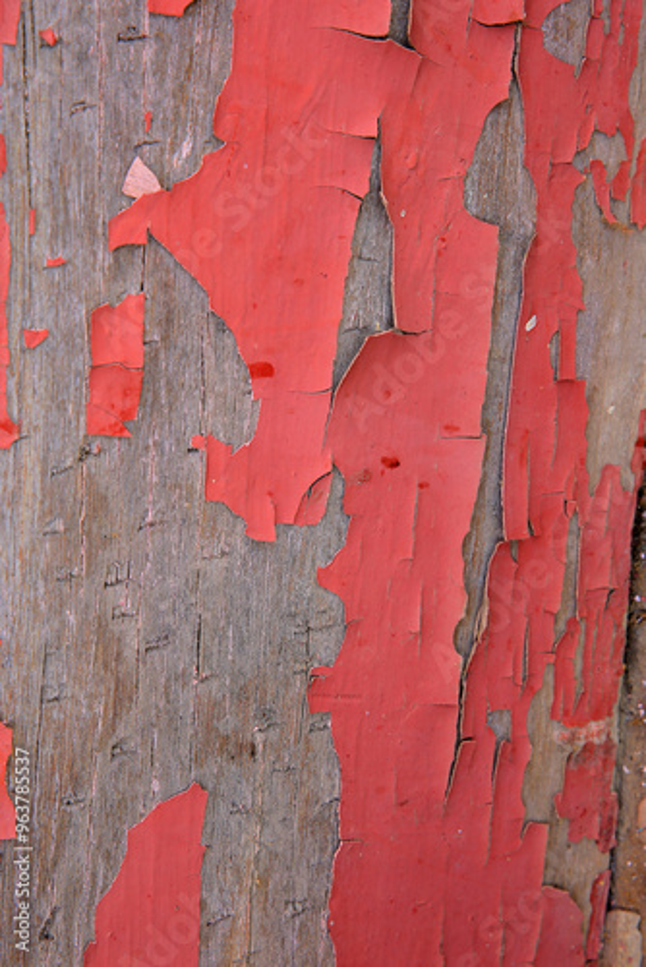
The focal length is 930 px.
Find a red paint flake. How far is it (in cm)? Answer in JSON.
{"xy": [115, 366], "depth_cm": 20.5}
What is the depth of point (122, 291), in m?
0.20
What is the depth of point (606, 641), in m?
0.24
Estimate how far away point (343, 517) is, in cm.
21.6
